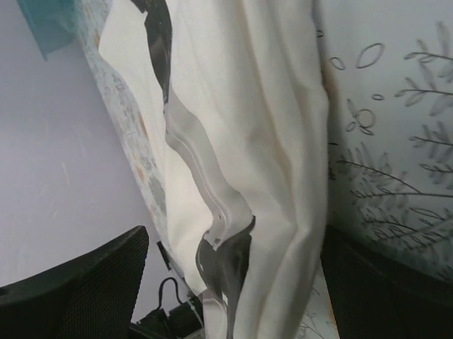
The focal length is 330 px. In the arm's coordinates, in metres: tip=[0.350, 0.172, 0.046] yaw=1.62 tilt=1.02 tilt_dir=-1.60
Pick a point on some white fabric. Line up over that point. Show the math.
White fabric: at (246, 63)
Spot straight below the gripper: (233, 232)
Gap right in the picture ~ -0.009 m, after correcting for the viewing angle (in raw pixels, the point is right of the landing spot)
Gap up in the picture ~ 0.073 m
Picture right, in the arm's axes = (cos(yaw), sin(yaw)) = (cos(1.62), sin(1.62)) = (-0.049, 0.999)
Picture up, in the arm's axes = (-sin(yaw), cos(yaw)) = (-0.999, -0.049)
Move = gap right * picture right + gap up * picture up = -0.009 * (-0.049, 0.999) + 0.073 * (-0.999, -0.049) = (-0.072, -0.013) m
New position = tip + move = (0.350, 0.172) + (-0.072, -0.013) = (0.278, 0.159) m
Distance to move = sqrt((-0.072)**2 + (-0.013)**2) = 0.073 m
Already lined up (within 0.02 m)? 0.073 >= 0.02, so no
